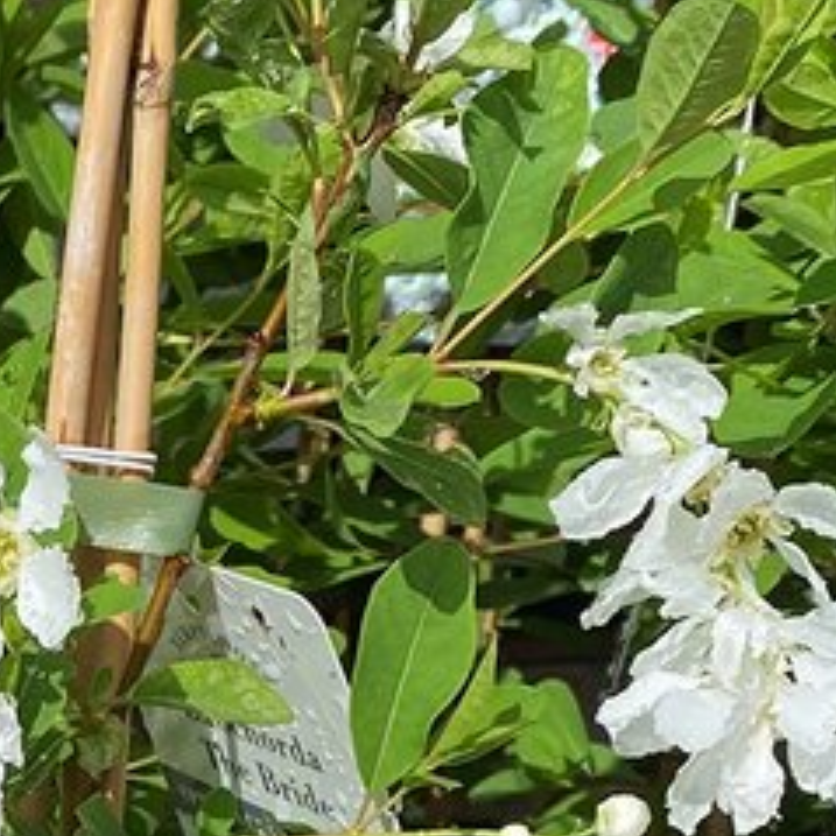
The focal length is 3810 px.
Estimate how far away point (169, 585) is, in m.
0.59
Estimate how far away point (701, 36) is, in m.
0.56
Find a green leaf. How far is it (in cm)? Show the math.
Pixel: (515, 173)
Edge pixels: (466, 313), (561, 47)
Apparent size = sqrt((561 - 466)^2 + (313 - 47)^2) = 282 px
Real size ≈ 4.4 cm
Distance = focal length * real size / apparent size = 3810 * 4.4 / 282 = 59.4 cm
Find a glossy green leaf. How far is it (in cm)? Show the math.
Pixel: (411, 659)
Edge pixels: (376, 795), (445, 540)
Apparent size = sqrt((445 - 376)^2 + (795 - 540)^2) = 264 px
Real size ≈ 4.0 cm
Distance = focal length * real size / apparent size = 3810 * 4.0 / 264 = 57.7 cm
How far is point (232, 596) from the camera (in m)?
0.58
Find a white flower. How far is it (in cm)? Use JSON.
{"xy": [760, 708], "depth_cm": 54.7}
